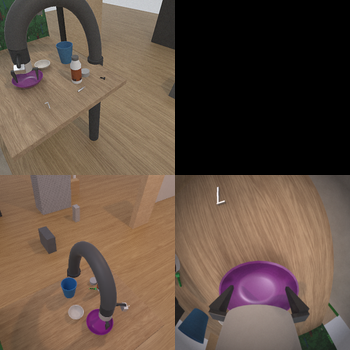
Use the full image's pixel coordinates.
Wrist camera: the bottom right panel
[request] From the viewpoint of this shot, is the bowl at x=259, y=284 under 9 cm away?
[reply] no
